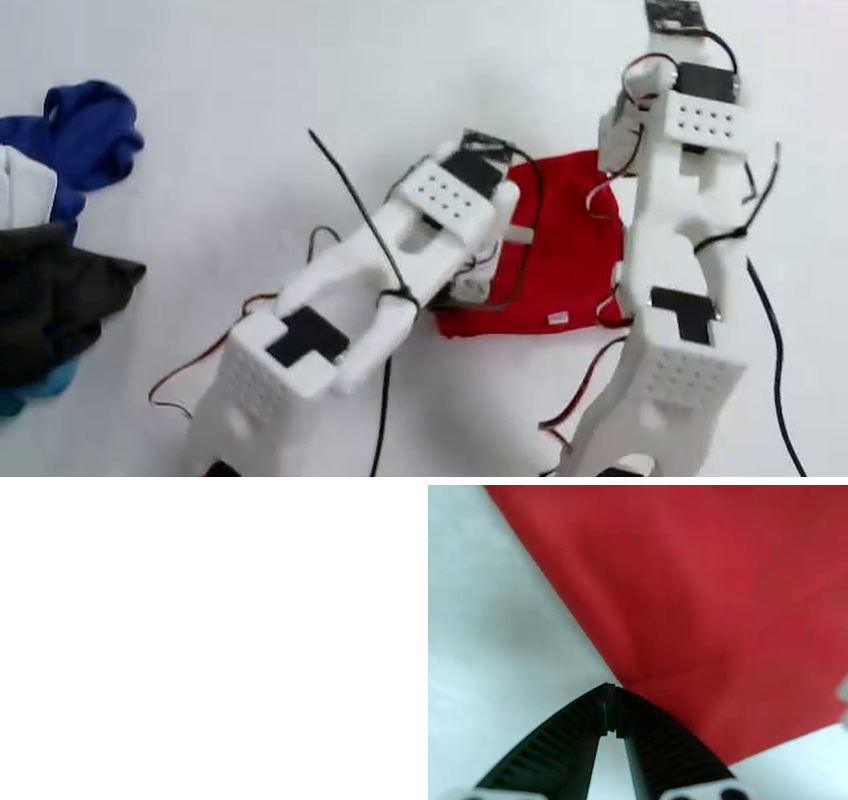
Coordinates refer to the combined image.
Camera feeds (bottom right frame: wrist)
- Give the depth of point column 686, row 542 relative to the camera. Report lengths in mm.
= 110
- the camera and point column 689, row 611 more than 98 millimeters apart? Answer yes or no.
= yes
- What is the distance between the red shirt at column 703, row 605 and point column 715, row 698, measured point to point (mm)?
= 43
- I want to know how far the red shirt at column 703, row 605 is from the camera. Report lengths in mm.
= 122
- What's the range from the camera to point column 805, row 723 (mm)?
= 147
- nearer the camera? point column 637, row 660 or point column 846, row 778
= point column 637, row 660
- distance camera point column 571, row 786
Report lengths in mm.
= 82
